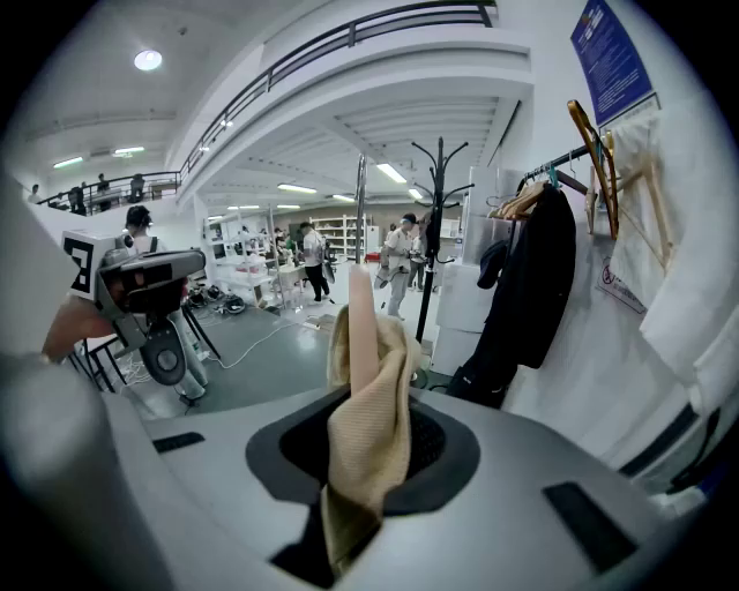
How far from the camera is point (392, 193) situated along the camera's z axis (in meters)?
5.382

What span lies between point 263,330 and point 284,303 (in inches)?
47.37

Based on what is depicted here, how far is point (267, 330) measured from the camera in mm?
2060

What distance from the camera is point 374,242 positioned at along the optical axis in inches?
228.77

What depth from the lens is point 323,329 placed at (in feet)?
7.526

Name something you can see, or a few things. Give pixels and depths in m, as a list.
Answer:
- tan cloth [367, 439]: 0.059 m

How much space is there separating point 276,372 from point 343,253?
5245 millimetres

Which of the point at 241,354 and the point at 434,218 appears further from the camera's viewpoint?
the point at 241,354

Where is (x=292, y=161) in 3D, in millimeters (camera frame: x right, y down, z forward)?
(-1536, -2703, 2778)

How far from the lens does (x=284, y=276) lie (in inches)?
119.67

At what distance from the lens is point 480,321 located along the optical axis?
1.157 meters

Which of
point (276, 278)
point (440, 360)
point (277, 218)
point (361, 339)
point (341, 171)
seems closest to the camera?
point (361, 339)

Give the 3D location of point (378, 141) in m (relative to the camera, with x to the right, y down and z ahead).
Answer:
(0.125, -2.414, 2.172)

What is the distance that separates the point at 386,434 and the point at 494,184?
136.0cm

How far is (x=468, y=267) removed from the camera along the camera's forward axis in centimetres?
108.4

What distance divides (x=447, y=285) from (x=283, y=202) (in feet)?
21.522

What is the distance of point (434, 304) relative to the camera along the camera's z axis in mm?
3374

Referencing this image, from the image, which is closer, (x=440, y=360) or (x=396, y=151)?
(x=440, y=360)
